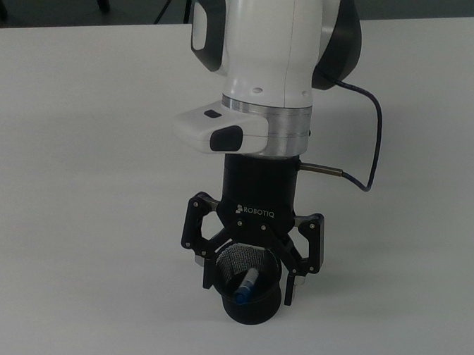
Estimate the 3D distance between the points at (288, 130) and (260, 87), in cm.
4.7
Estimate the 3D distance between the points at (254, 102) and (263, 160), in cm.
6.1
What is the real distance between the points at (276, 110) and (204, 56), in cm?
12.0
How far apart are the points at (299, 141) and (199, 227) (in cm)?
15.1
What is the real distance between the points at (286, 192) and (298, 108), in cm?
8.5
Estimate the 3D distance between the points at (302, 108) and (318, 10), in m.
0.088
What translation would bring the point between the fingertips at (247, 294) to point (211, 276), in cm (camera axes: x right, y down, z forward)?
-4.0, -1.9, 0.2
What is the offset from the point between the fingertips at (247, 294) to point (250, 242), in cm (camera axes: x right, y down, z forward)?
0.7, -5.6, -3.4
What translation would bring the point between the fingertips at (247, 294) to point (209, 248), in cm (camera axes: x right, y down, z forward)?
-3.8, -5.0, -2.5
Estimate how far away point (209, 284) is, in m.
0.695
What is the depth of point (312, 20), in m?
0.563
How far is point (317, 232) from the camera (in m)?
0.643
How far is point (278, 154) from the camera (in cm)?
61.2
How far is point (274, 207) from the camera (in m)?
0.625
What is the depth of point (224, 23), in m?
0.594
